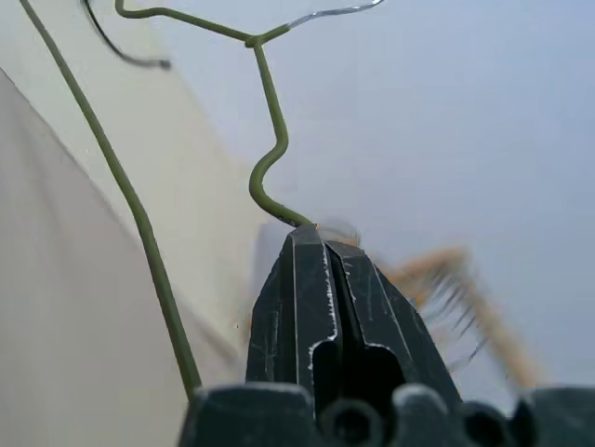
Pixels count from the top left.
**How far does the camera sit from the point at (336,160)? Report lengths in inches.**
23 in or so.

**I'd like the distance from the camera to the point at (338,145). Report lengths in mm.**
It's about 579 mm away.

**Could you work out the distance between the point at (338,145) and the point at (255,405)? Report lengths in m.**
About 0.56 m.

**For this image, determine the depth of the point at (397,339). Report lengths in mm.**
The point at (397,339) sits about 62 mm away.

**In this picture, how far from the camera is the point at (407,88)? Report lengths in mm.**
547 mm, roughly.

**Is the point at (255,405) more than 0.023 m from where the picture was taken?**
Yes.

